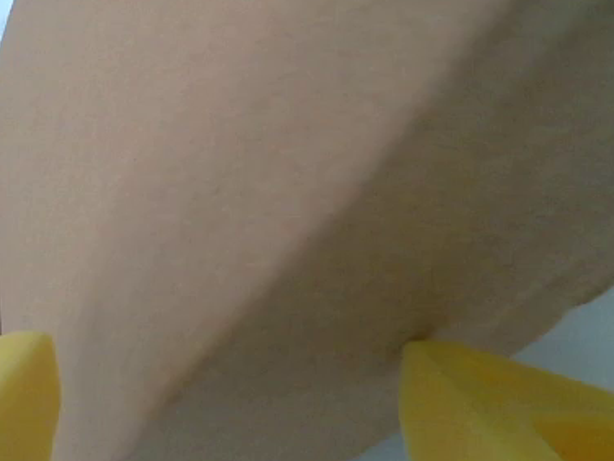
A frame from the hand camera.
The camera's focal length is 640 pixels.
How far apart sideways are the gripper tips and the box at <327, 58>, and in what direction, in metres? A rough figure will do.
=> 0.01 m right.
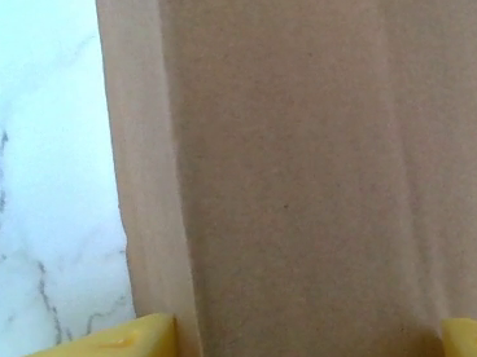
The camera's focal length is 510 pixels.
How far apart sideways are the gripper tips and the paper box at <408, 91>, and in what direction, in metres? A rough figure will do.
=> 0.02 m right.
